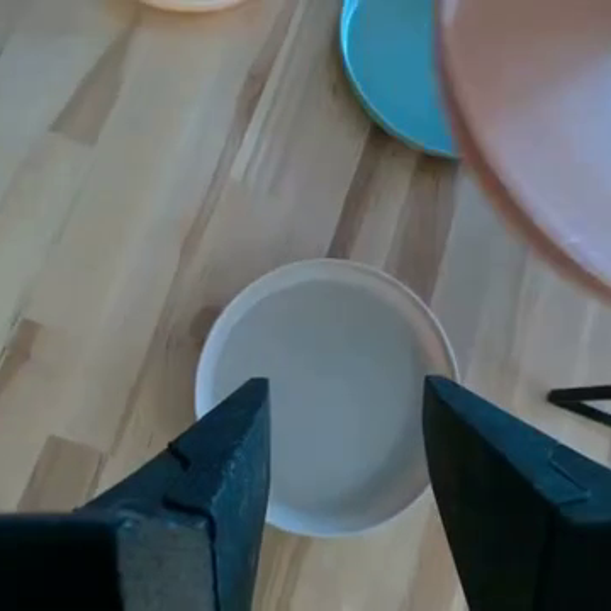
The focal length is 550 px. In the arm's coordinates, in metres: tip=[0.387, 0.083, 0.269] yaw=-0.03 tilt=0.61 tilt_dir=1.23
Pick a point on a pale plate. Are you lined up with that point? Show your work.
Pale plate: at (328, 330)
Going straight down, the gripper lands at: (229, 419)
Error right in the image ≈ 0.069 m
Error up in the image ≈ 0.064 m
Image right, in the arm's axes = (cos(yaw), sin(yaw)) = (cos(-0.03), sin(-0.03)) = (1.000, -0.030)
Image up, in the arm's axes = (-sin(yaw), cos(yaw)) = (0.030, 1.000)
Move = error right × image right + error up × image up = 0.069 × (1.000, -0.030) + 0.064 × (0.030, 1.000) = (0.071, 0.062) m
Goal = tip + move = (0.387, 0.083) + (0.071, 0.062) = (0.458, 0.145) m
Length of the move = √(0.071² + 0.062²) = 0.094 m
Lined up (within 0.02 m)? 0.094 ≥ 0.02, so no
